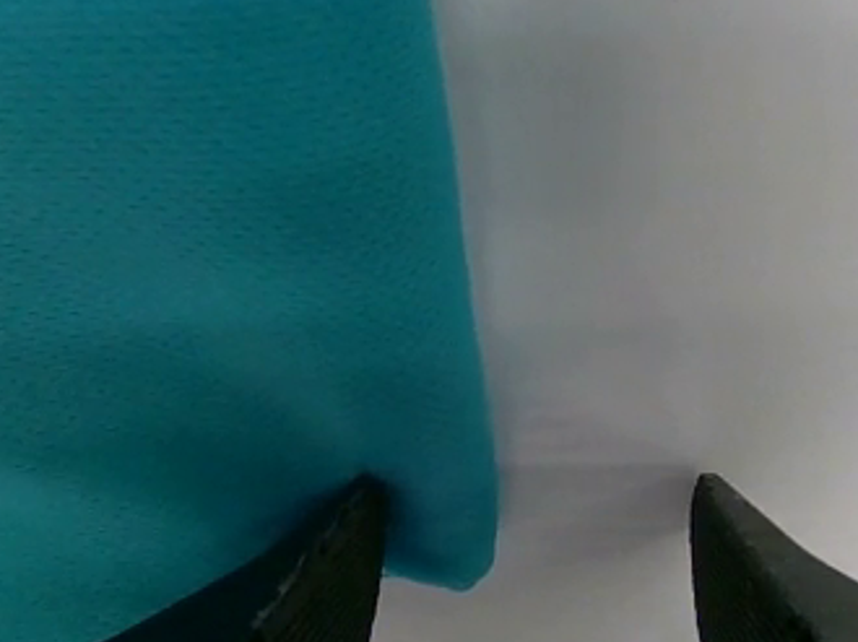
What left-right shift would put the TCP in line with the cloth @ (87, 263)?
In the left-right direction, the cloth @ (87, 263) is displaced from the claw by 5.7 cm left.

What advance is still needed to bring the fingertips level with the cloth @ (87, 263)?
The remaining forward travel before the fingers are even with the cloth @ (87, 263) is 1.2 cm.

